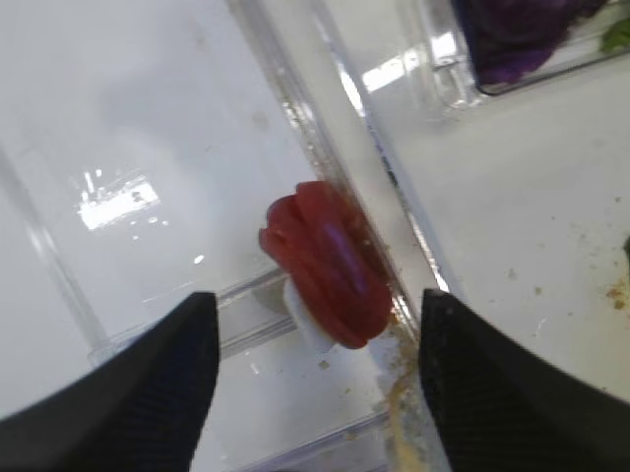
* **point (165, 65) distance to camera:** 0.264 metres
* **line length point (299, 410) to point (79, 420):** 0.235 metres
* **nearest pick (point (317, 177), point (493, 447)):** point (493, 447)
* **point (79, 420) depth value:** 0.065 metres
